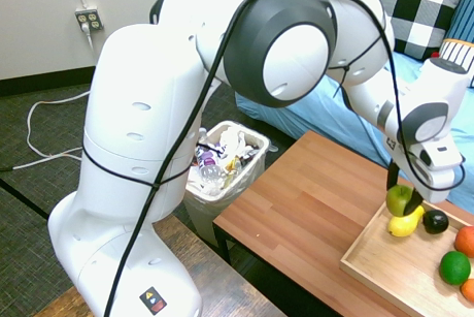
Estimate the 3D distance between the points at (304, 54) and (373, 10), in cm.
15.0
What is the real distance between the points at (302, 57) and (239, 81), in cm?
5.8
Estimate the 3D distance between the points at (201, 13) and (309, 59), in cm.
11.5
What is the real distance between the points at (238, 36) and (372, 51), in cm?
19.4
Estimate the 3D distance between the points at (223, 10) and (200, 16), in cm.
3.3
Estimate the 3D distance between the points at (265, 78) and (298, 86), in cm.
3.3
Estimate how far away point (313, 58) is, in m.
0.352
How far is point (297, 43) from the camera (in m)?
0.338
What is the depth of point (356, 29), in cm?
44.0
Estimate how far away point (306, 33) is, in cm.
34.1
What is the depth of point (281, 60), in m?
0.338
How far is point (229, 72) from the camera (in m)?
0.361
